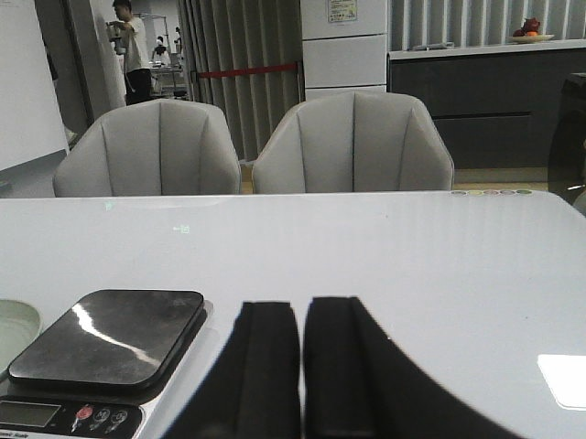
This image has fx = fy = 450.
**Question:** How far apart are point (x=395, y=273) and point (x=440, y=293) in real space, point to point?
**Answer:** roughly 6.7 cm

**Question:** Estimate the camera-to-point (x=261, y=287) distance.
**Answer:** roughly 55.5 cm

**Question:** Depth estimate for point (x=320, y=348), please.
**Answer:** roughly 9.6 cm

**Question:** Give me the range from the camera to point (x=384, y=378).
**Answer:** roughly 7.9 cm

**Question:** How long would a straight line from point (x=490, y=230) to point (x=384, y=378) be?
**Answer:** roughly 64.9 cm

